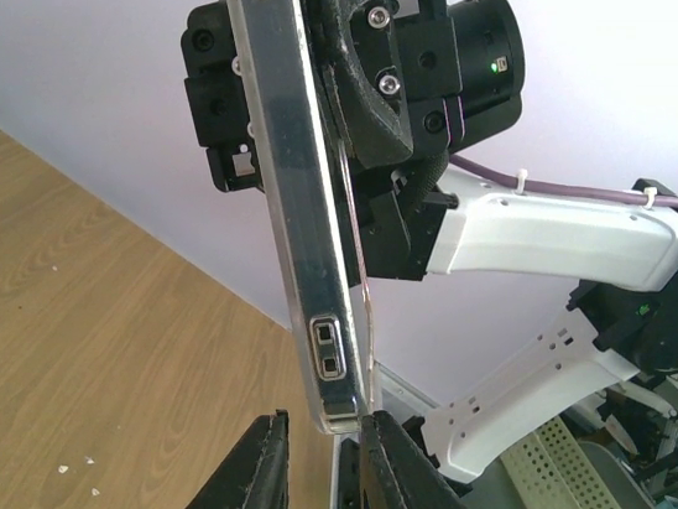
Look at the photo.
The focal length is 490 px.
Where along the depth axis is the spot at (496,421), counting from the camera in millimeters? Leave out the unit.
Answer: 453
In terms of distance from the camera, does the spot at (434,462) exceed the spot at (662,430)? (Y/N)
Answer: N
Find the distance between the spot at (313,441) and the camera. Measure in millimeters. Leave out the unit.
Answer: 593
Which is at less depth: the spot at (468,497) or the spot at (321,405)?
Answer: spot at (321,405)
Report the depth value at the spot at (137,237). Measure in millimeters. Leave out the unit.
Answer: 640
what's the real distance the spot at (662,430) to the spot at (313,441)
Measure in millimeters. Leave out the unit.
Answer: 3429
